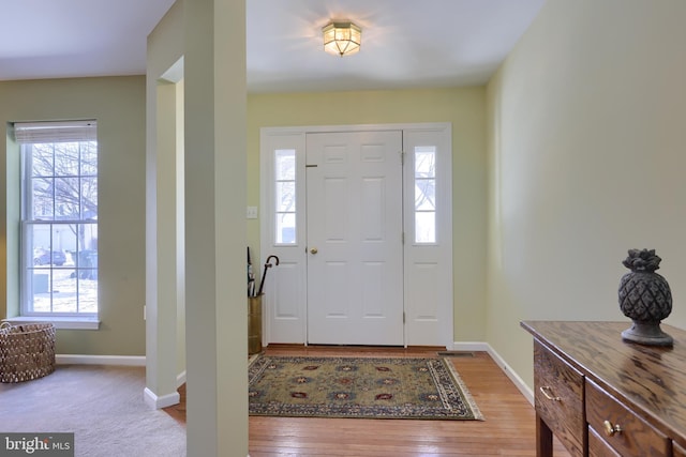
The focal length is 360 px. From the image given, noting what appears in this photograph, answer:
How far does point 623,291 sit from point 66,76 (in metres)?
4.05

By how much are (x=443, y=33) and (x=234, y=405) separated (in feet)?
8.47

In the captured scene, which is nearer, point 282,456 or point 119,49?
point 282,456

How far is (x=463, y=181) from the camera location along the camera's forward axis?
11.2 ft

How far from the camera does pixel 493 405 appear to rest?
2334 mm

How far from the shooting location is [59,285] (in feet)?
10.5

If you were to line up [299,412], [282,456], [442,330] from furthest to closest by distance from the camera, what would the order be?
1. [442,330]
2. [299,412]
3. [282,456]

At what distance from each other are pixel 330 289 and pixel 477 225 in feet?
5.09

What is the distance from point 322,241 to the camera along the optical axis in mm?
3557

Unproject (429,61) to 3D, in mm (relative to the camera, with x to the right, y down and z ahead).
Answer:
(693, -1344, 2879)

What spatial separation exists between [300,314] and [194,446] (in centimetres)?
201

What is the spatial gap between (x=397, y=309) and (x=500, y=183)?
1.49m

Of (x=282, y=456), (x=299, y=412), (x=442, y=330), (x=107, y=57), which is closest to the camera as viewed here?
(x=282, y=456)

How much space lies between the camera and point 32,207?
321cm

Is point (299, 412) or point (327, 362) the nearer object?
point (299, 412)

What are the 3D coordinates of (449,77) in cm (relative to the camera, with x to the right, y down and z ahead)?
(95, -135, 320)

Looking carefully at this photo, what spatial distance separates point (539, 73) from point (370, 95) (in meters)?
1.62

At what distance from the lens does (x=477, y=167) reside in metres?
3.42

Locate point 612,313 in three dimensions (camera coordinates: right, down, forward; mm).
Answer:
(1146, 360, 1523)

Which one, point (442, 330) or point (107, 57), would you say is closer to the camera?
point (107, 57)

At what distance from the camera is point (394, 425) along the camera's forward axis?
212 cm

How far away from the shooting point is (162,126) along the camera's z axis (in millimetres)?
2322

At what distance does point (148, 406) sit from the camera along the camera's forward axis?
2.36 m
